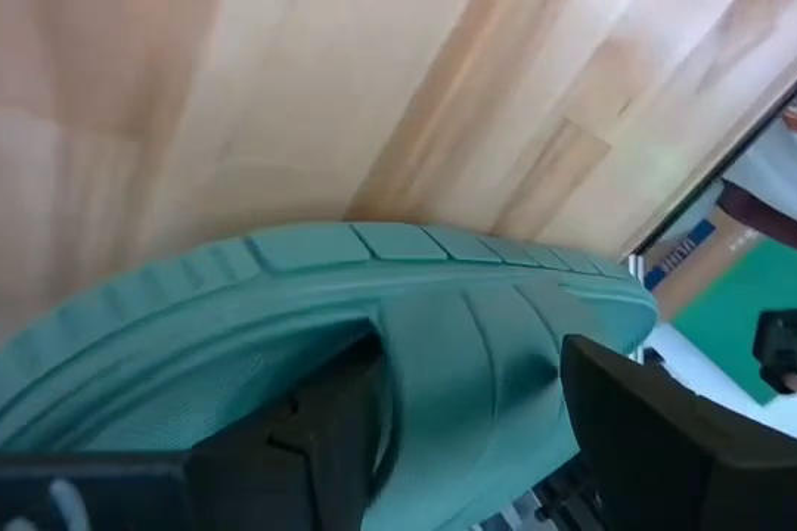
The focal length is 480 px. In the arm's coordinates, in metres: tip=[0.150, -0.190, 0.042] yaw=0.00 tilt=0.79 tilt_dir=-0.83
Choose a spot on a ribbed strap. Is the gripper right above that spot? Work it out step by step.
Ribbed strap: at (456, 369)
Going straight down, the gripper lands at: (476, 353)
Gap right in the picture ≈ -0.008 m
Gap up in the picture ≈ 0.005 m (as if seen from straight overhead; perspective puts the point's pixel below the landing spot)
Picture right, in the arm's axes = (cos(yaw), sin(yaw)) = (cos(0.00), sin(0.00)) = (1.000, 0.000)
Picture up, in the arm's axes = (-sin(yaw), cos(yaw)) = (0.000, 1.000)
Move = gap right × picture right + gap up × picture up = -0.008 × (1.000, 0.000) + 0.005 × (0.000, 1.000) = (-0.008, 0.005) m
Goal = tip + move = (0.150, -0.190) + (-0.008, 0.005) = (0.142, -0.185) m
Length of the move = √((-0.008)² + 0.005²) = 0.009 m
Lined up (within 0.02 m)? 0.009 < 0.02, so yes
